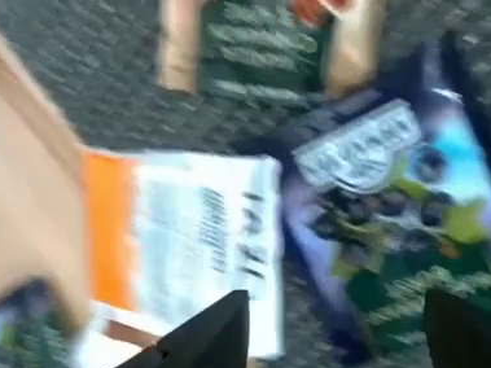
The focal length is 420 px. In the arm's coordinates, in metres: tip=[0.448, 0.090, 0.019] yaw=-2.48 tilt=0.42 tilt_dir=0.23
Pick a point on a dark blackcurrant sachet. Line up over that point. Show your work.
Dark blackcurrant sachet: at (404, 219)
Going straight down, the gripper lands at: (363, 283)
Offset right in the picture ≈ 0.012 m
Offset up in the picture ≈ 0.020 m
Picture right, in the arm's axes = (cos(yaw), sin(yaw)) = (cos(-2.48), sin(-2.48)) = (-0.789, -0.614)
Picture up, in the arm's axes = (-sin(yaw), cos(yaw)) = (0.614, -0.789)
Move = offset right · picture right + offset up · picture up = 0.012 · (-0.789, -0.614) + 0.020 · (0.614, -0.789) = (0.003, -0.023) m
Goal = tip + move = (0.448, 0.090) + (0.003, -0.023) = (0.451, 0.067) m
Length of the move = √(0.003² + (-0.023)²) = 0.023 m
Lined up before moving (within 0.02 m)? 0.023 ≥ 0.02, so no
